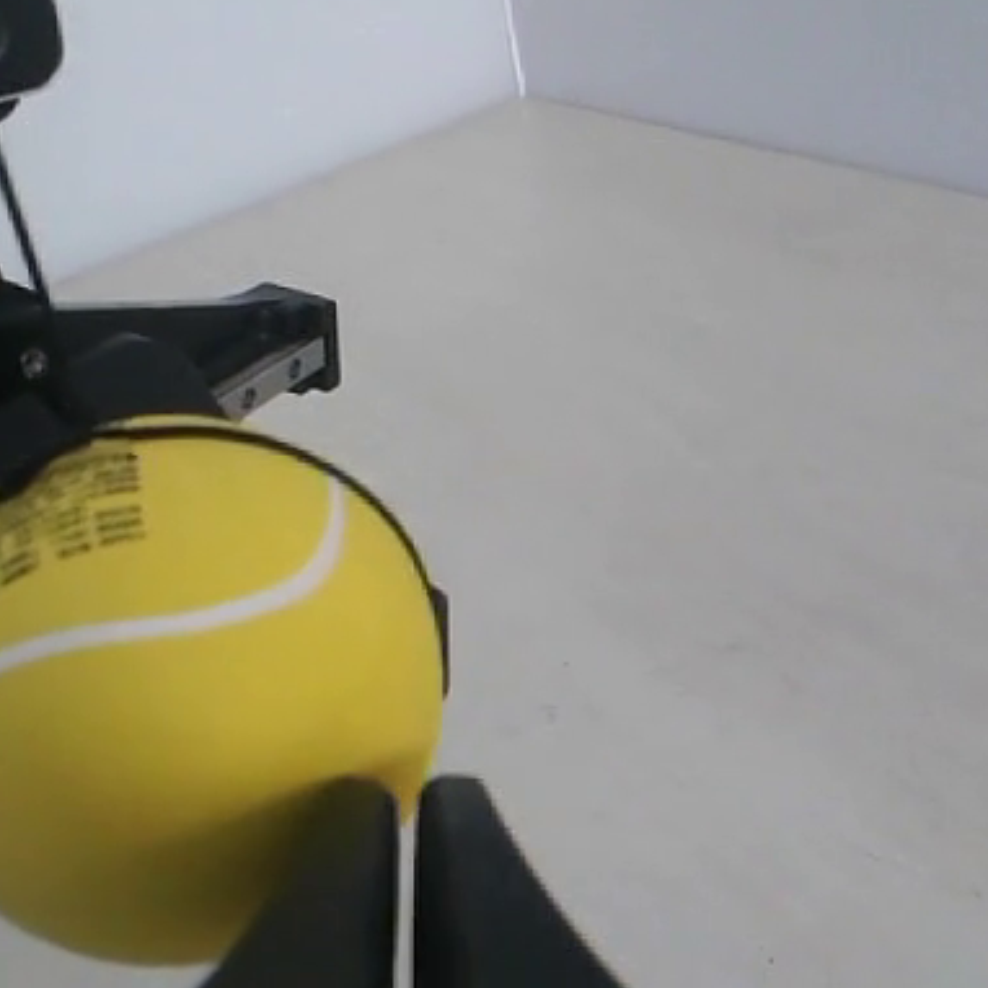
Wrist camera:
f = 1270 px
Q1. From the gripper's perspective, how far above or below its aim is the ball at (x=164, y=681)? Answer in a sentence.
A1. The up/down offset of the ball at (x=164, y=681) from the tool axis, in the tool frame, is 2.0 cm up.

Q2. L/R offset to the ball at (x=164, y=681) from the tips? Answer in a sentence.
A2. Taken left-right from the claw, the ball at (x=164, y=681) is located 2.2 cm to the left.

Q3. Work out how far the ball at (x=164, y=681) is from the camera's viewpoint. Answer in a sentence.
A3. By my estimate, the ball at (x=164, y=681) is 11.4 cm from the camera.

